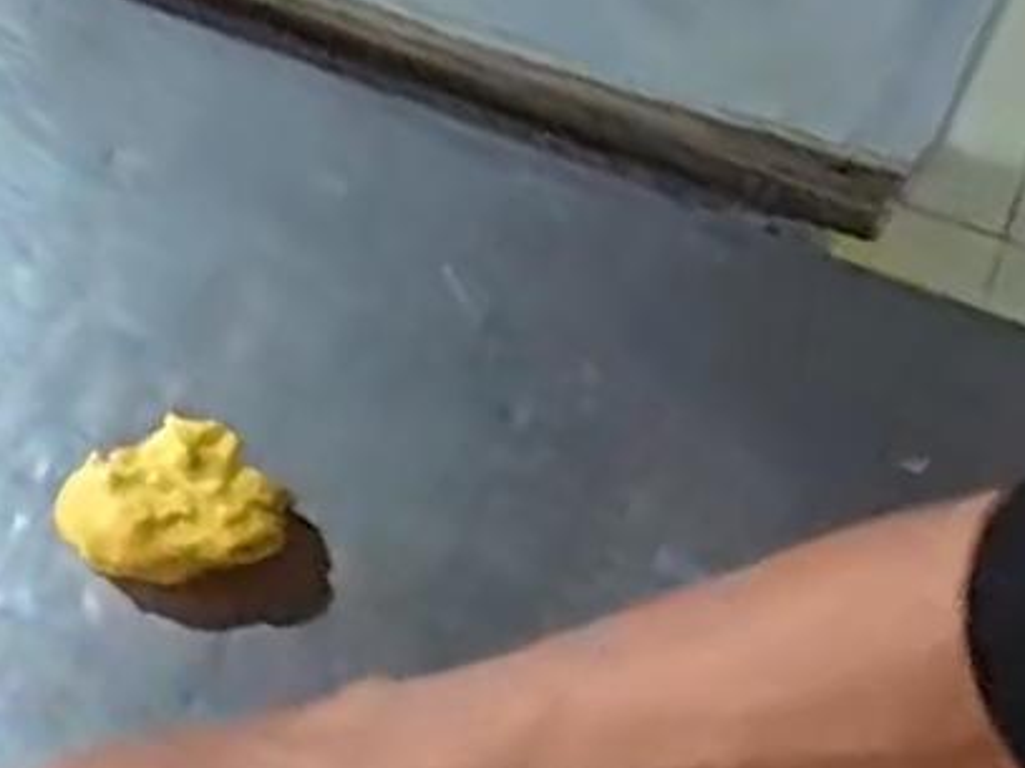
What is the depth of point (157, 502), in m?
0.580
